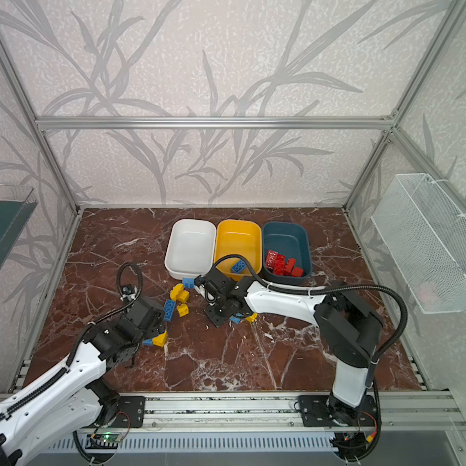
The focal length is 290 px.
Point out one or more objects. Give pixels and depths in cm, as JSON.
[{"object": "right wiring bundle", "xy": [352, 445], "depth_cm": 73.8}, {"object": "yellow square brick beside curved", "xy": [183, 296], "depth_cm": 94.5}, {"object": "left circuit board with wires", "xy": [103, 440], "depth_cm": 71.7}]
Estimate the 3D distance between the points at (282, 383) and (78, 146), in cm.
102.2
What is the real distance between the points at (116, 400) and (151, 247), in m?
0.54
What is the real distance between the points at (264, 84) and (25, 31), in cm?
68.1
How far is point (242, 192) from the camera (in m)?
1.22
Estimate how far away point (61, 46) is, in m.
0.80
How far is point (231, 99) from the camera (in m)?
0.93
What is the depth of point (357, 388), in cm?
58.2
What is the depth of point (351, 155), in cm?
109.0
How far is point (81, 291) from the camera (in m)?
0.98
